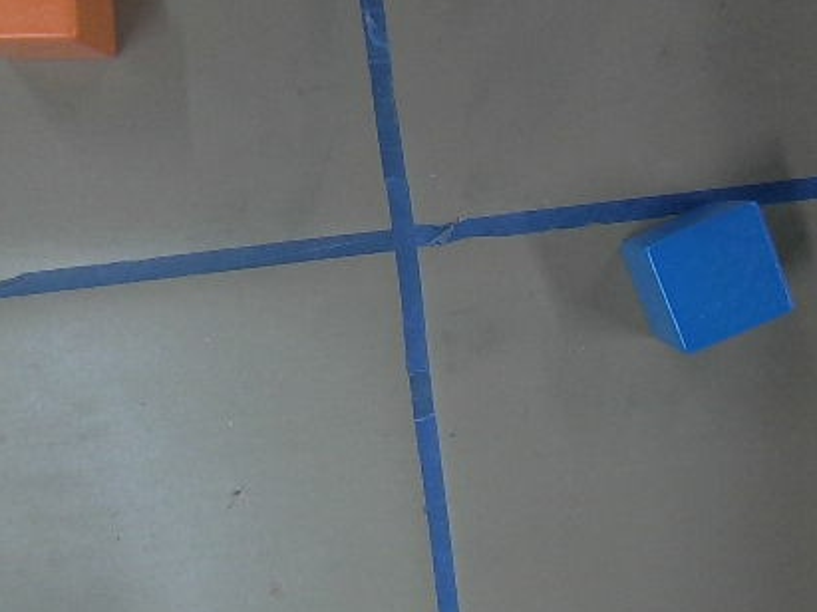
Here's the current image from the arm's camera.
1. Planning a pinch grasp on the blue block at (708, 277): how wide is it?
2.3 inches
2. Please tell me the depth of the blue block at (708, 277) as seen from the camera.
14.8 inches
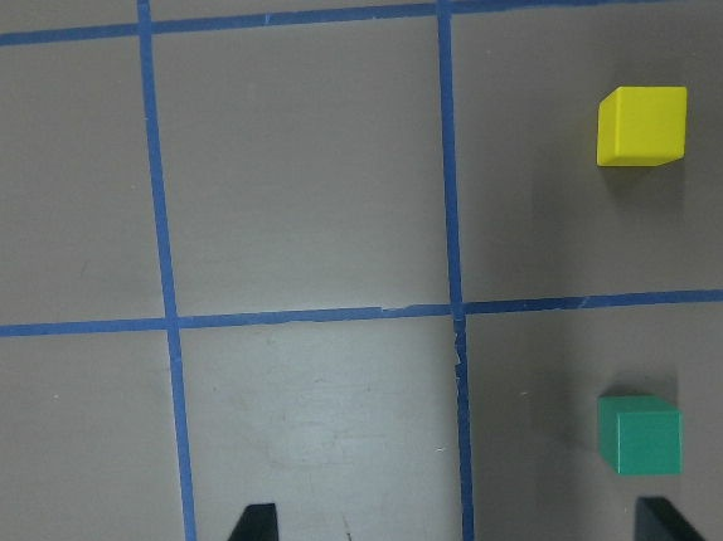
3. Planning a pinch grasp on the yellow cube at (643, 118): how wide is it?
2.4 inches
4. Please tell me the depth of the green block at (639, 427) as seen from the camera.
17.2 inches
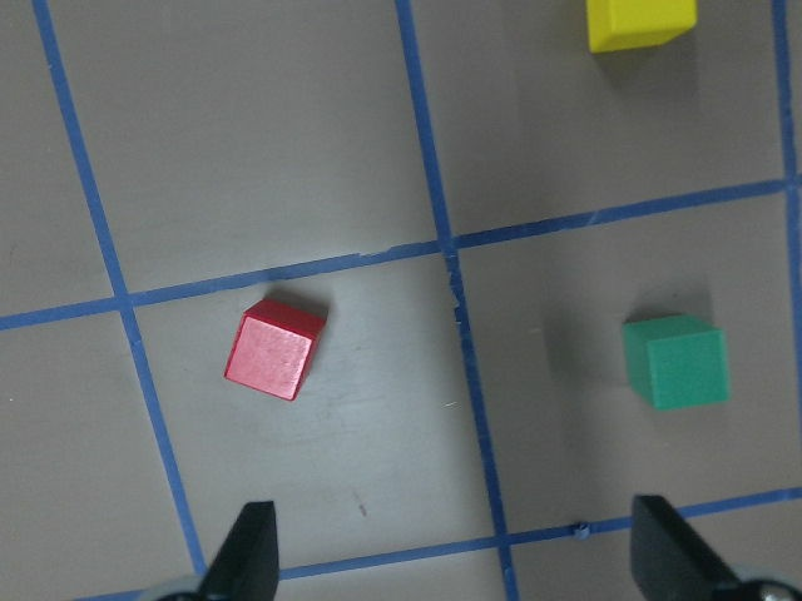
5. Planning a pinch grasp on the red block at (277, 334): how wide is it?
2.0 inches
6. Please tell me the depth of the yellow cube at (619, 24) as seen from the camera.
13.4 inches
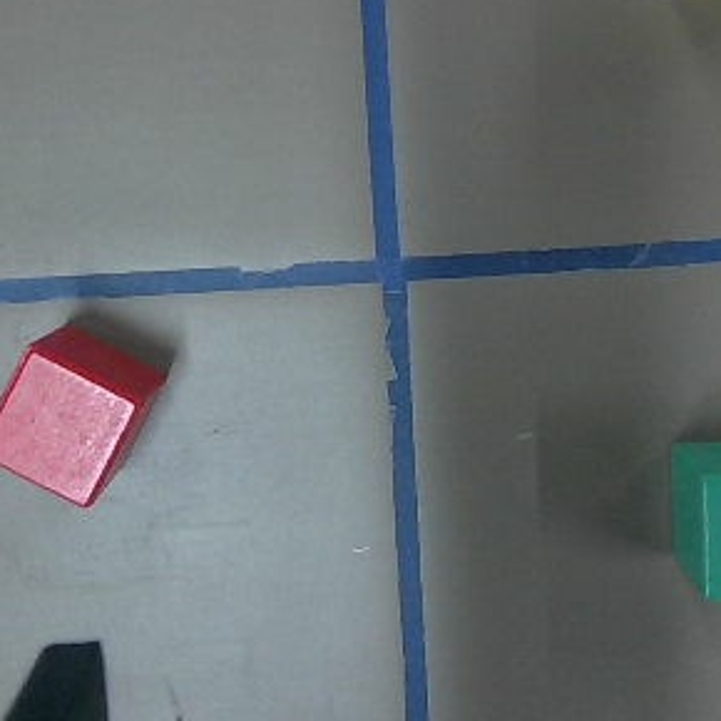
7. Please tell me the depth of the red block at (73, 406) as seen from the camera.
17.3 inches
